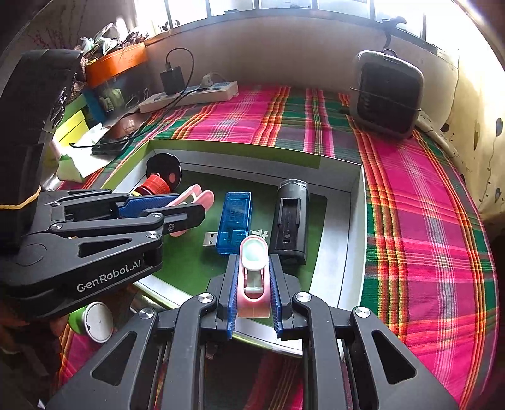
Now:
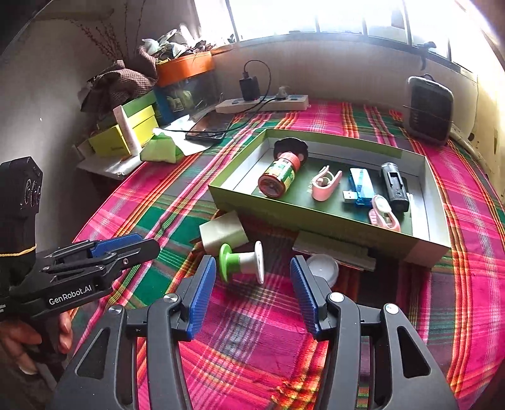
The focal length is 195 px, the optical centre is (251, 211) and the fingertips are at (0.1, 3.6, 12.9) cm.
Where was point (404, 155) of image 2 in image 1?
[325, 165]
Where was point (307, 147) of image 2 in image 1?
[179, 164]
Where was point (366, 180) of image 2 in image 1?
[245, 213]
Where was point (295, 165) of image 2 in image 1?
[157, 191]
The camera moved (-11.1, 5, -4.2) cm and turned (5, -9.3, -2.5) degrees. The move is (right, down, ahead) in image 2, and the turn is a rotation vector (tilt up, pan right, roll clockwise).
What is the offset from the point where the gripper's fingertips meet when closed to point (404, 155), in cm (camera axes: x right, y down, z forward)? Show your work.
In image 1: (325, 165)
Lens distortion: too large to triangulate
Depth ≈ 18.9 cm
Right of the camera ≈ 20.2 cm
Down from the camera ≈ -7.4 cm
From the fingertips = (right, down, depth) − fingertips = (20.2, -7.4, 18.9) − (0.1, 3.6, 12.9) = (20.1, -11.0, 6.0) cm
Would closing now pinch that exact spot? no
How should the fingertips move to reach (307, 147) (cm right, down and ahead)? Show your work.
In image 1: (179, 164)
Lens distortion: too large to triangulate
Depth ≈ 23.5 cm
Right of the camera ≈ 7.3 cm
Down from the camera ≈ -8.3 cm
From the fingertips = (right, down, depth) − fingertips = (7.3, -8.3, 23.5) − (0.1, 3.6, 12.9) = (7.2, -11.9, 10.6) cm
Would closing now pinch that exact spot? no
